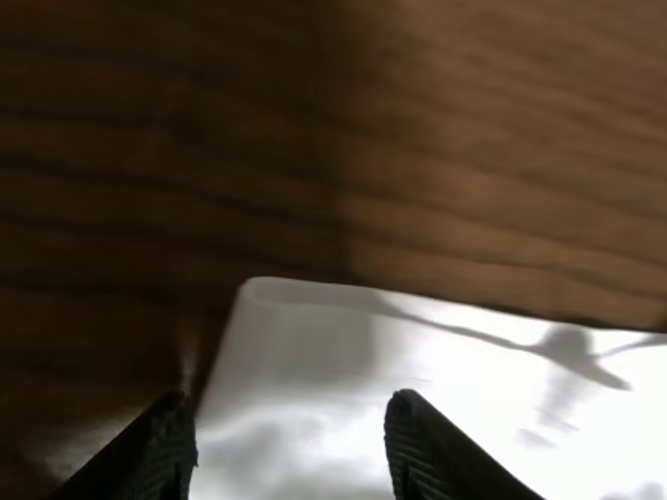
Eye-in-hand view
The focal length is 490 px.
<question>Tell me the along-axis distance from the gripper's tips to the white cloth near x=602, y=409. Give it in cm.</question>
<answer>About 3.7 cm.</answer>
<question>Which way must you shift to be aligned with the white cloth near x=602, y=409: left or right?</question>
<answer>Should be right.</answer>
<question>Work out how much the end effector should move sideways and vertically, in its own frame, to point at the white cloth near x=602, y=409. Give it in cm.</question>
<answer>The gripper should go 9.2 cm right and 3.6 cm down.</answer>
